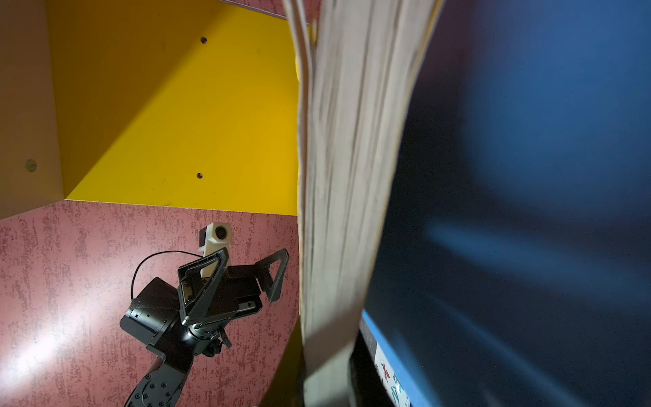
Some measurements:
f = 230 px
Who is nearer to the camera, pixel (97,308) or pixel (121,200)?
Pixel (121,200).
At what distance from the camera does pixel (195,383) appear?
Around 65.8cm.
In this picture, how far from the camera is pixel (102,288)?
Around 55.0cm.
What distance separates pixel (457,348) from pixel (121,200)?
Around 30.8cm.
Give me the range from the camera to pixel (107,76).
Around 21.6cm.
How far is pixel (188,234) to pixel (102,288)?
Around 23.0cm.
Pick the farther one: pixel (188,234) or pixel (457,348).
Pixel (188,234).
